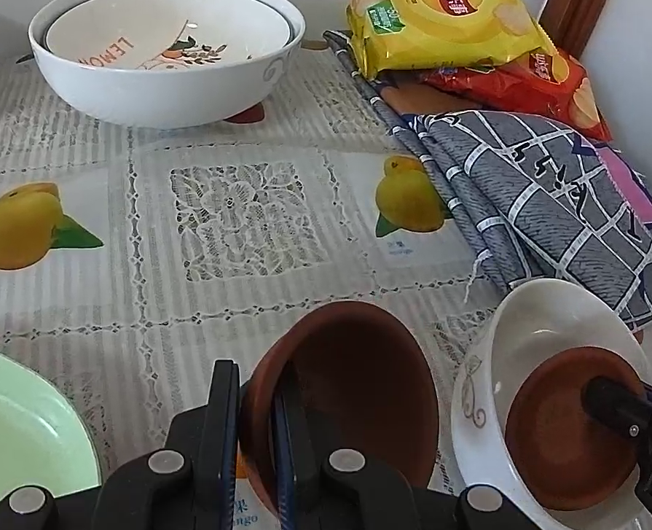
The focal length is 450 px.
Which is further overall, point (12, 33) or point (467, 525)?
point (12, 33)

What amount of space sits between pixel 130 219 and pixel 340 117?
0.620 ft

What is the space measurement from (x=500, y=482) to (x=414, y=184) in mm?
210

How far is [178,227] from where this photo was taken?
0.776 ft

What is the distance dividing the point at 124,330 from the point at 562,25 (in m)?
0.652

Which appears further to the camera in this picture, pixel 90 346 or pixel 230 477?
pixel 90 346

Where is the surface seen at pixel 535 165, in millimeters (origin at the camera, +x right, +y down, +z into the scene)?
(160, -72, 306)

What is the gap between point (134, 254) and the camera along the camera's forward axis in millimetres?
219

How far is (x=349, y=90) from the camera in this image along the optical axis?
37.3cm

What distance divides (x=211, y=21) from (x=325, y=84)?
0.113 metres

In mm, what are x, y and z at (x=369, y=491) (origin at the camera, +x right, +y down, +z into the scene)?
(9, 39, 71)

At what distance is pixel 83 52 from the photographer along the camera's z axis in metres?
0.281

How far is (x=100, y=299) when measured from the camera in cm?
19.8

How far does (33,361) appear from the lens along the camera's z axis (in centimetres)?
16.9

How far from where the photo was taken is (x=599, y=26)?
1.578 feet

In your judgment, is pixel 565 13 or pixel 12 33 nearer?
pixel 12 33

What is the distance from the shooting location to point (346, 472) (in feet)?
0.250
